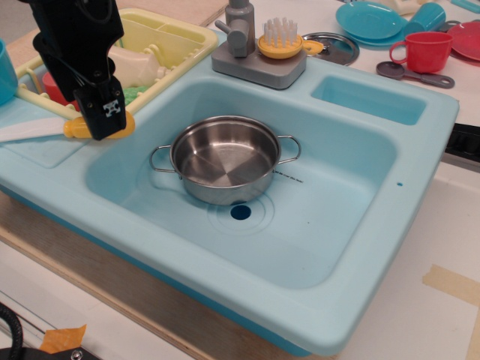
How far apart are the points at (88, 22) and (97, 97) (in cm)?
4.6
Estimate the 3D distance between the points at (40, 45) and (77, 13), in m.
0.06
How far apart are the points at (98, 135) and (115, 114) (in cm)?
1.9
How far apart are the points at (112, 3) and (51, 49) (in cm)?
5.0
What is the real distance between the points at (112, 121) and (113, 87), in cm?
3.7
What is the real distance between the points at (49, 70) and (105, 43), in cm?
6.7
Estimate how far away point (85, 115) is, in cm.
30.2
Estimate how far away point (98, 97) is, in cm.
29.3
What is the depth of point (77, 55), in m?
0.29
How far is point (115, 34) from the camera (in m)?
0.30
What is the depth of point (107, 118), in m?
0.32
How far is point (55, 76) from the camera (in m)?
0.34
